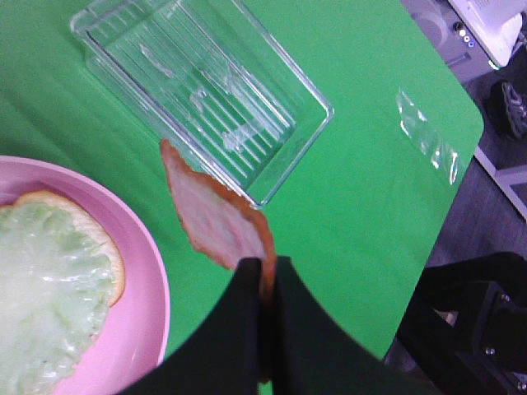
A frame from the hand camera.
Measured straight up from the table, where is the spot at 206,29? 0 mm
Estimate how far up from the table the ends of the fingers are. 217 mm
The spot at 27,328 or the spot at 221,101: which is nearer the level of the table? the spot at 221,101
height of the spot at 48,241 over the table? 29 mm
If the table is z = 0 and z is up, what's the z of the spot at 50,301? 33 mm
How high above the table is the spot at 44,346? 34 mm
